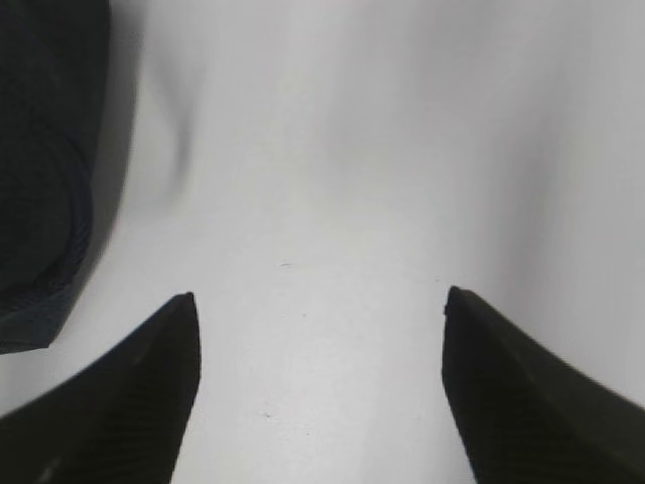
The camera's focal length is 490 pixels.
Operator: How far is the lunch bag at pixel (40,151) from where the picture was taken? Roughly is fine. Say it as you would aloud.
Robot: twenty-seven centimetres
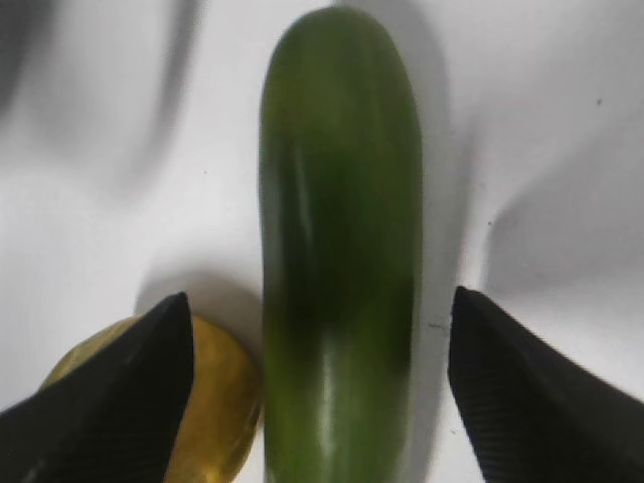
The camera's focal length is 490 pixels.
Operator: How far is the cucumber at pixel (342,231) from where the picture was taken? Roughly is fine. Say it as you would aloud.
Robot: eleven centimetres
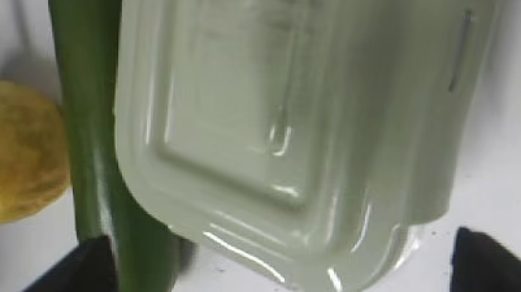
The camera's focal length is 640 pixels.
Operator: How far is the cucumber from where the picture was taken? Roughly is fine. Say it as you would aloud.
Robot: twenty-three centimetres
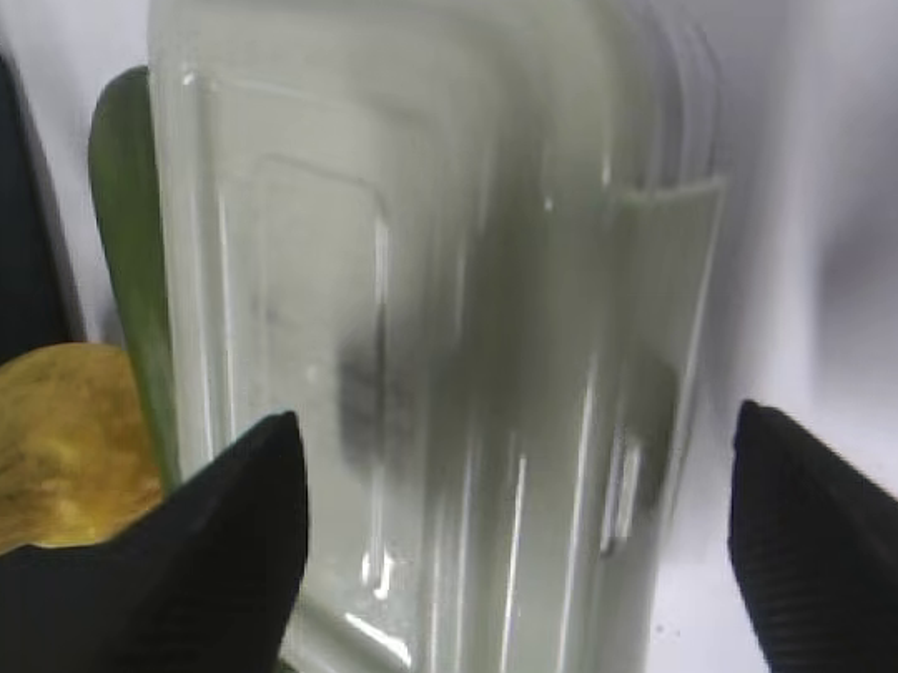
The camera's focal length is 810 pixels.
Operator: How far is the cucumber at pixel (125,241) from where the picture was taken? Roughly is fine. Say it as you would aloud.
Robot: twenty-one centimetres
